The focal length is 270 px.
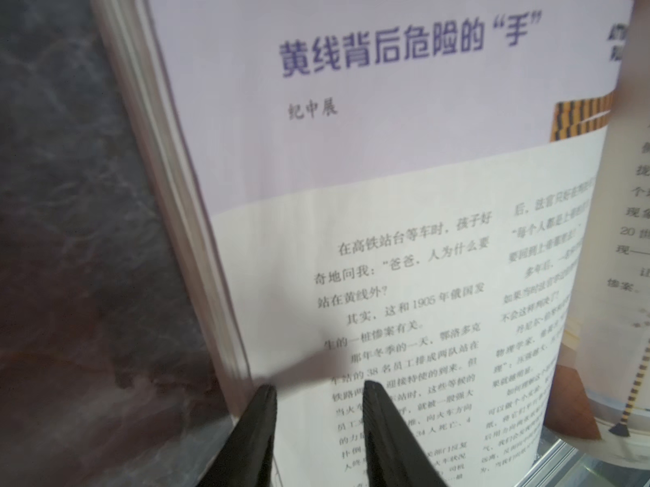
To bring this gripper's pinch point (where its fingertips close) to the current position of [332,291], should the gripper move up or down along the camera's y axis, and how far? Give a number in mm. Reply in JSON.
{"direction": "up", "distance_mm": 36}

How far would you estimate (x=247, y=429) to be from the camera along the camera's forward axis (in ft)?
0.24

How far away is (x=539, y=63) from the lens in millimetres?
71

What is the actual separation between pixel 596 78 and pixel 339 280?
0.09 meters

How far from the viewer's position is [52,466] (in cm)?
7.5

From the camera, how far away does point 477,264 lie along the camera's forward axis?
0.09 metres

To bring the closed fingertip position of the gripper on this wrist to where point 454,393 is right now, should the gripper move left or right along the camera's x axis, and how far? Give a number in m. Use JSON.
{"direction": "right", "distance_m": 0.054}

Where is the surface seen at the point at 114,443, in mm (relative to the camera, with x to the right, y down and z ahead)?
(-63, 56, 81)

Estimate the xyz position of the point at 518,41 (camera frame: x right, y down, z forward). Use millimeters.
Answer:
(47, -46, 67)

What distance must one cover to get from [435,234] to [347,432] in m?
0.08

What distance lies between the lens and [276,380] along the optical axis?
9.2cm

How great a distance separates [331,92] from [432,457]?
0.14 m

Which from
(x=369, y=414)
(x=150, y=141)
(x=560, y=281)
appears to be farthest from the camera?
(x=560, y=281)

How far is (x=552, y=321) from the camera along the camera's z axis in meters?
0.12

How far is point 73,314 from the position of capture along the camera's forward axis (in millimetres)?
67

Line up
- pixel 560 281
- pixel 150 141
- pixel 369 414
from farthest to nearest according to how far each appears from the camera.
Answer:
pixel 560 281, pixel 369 414, pixel 150 141

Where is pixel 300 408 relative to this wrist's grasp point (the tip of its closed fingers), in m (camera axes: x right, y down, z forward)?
(-0.007, 0.006, 0.003)

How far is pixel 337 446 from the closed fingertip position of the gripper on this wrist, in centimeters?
3.0

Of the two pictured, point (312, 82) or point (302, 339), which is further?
point (302, 339)

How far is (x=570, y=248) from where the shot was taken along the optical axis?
104mm

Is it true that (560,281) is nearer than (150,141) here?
No

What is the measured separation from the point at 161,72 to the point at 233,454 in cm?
8.2

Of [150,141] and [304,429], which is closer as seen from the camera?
[150,141]

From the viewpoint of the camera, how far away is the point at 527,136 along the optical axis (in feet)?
0.25

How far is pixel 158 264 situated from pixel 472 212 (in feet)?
0.30

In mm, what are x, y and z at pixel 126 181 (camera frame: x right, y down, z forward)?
(-47, -14, 64)

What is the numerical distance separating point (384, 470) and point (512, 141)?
8.9 centimetres
